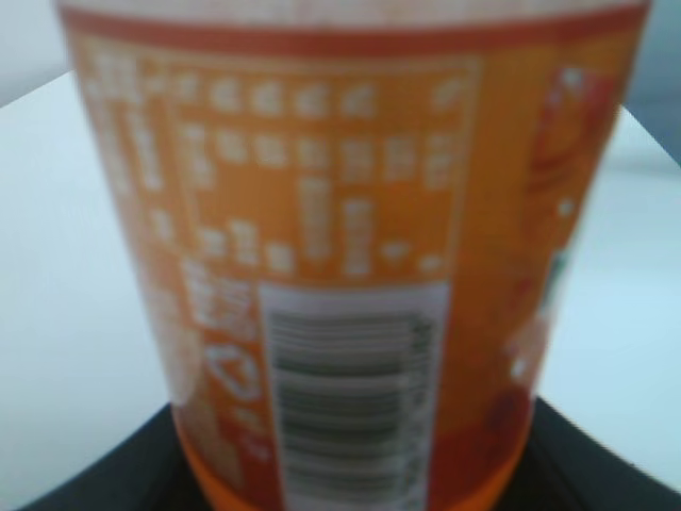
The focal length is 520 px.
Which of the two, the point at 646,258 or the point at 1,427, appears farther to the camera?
the point at 646,258

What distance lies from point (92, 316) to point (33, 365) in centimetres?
3.2

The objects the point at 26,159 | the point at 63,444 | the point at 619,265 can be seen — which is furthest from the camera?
the point at 26,159

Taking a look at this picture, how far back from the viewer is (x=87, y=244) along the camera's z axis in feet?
0.952

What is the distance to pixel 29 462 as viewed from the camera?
184 mm

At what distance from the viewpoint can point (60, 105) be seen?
1.452 feet

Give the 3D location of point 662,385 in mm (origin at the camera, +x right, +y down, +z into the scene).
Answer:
(128, 59, 211)

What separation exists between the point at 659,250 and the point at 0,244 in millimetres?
354

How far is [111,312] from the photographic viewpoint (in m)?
0.247

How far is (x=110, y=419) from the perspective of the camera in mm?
199

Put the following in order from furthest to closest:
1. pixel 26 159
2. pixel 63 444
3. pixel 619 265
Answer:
pixel 26 159, pixel 619 265, pixel 63 444

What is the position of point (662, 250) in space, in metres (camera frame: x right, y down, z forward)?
(0.171, 0.007, 0.281)

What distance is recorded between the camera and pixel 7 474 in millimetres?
181

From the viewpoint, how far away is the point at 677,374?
0.216m

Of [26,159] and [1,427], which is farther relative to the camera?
[26,159]

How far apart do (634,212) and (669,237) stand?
24 millimetres

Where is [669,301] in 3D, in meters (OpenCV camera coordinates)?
(0.156, 0.030, 0.251)

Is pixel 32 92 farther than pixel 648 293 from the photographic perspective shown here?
Yes

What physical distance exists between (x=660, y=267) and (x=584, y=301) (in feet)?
0.190

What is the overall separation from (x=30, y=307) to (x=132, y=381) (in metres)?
0.075

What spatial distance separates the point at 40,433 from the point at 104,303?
0.071 m

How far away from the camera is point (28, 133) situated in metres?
0.399

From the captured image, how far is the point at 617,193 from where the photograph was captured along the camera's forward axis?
0.323 m
